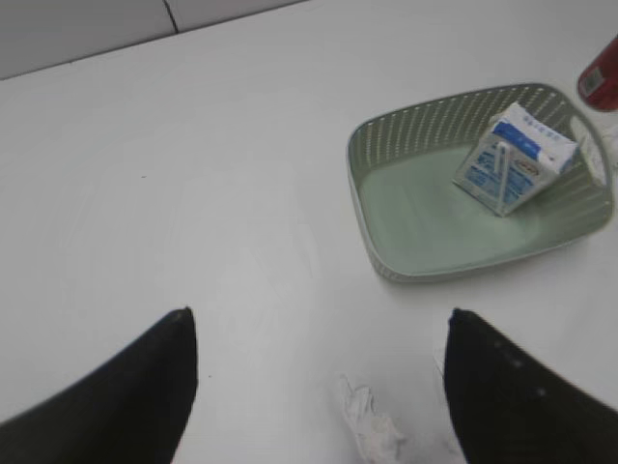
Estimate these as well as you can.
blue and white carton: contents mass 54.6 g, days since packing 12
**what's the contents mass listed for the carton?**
54.6 g

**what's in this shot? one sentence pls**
A pale green basket holding a blue and white carton sits on a white table, with a red object at the right edge, a crumpled whitish piece near the bottom, and two dark gripper fingers in the foreground.

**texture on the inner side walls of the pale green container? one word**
Ribbed

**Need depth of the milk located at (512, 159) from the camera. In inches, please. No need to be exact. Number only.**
16

